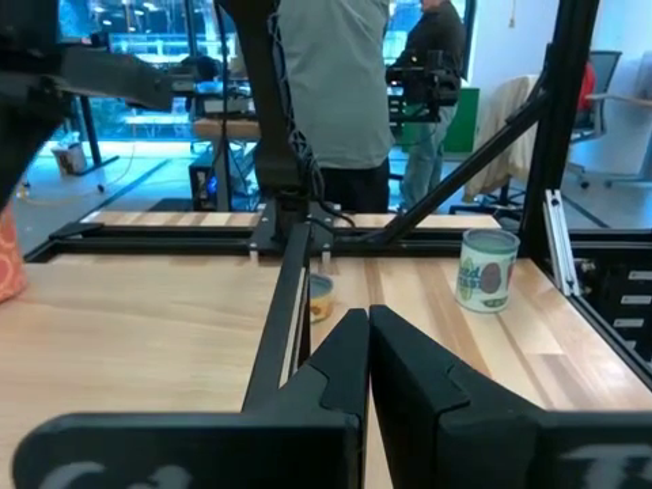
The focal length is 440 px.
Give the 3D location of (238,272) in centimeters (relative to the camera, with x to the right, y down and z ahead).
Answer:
(-6.3, 2.0, 31.4)

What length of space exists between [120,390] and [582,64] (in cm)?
62.4

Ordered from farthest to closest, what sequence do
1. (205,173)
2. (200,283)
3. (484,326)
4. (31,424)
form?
(205,173) > (484,326) > (200,283) > (31,424)

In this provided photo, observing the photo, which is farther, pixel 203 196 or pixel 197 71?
pixel 197 71

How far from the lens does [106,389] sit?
8.05 inches

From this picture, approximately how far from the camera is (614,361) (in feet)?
1.468

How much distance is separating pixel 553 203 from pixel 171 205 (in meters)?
2.791

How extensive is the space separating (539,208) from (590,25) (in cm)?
23.7

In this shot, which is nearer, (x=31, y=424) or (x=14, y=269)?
(x=31, y=424)

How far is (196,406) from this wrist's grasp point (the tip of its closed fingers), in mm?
123

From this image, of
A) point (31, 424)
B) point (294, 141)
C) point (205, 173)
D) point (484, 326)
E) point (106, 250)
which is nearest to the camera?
point (31, 424)

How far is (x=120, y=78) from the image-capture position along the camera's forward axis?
213mm

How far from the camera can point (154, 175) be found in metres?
3.671

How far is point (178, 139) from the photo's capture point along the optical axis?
3.767 metres

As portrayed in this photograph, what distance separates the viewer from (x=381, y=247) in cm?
66.6

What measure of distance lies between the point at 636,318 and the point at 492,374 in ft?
1.377

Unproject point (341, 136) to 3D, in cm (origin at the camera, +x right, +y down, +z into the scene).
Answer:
(4.1, -28.7, 117.5)

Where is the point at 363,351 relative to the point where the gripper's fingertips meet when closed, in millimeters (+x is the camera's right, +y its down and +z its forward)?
(-3, -1, -30)

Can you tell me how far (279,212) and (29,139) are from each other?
1.418 ft

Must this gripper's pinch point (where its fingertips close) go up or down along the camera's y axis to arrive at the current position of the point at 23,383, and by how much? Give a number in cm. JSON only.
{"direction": "down", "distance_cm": 4.6}

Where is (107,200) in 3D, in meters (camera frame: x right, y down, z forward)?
(-1.540, -0.312, 3.091)

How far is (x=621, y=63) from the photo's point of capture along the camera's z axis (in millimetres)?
3613

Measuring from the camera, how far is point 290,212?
25.81 inches

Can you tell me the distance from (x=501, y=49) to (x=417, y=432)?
421.6cm

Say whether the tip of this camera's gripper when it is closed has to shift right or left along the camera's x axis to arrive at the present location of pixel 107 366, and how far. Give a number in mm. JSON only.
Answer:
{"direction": "left", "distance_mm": 120}

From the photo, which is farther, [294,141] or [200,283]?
[294,141]

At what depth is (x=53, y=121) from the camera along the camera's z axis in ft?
0.771
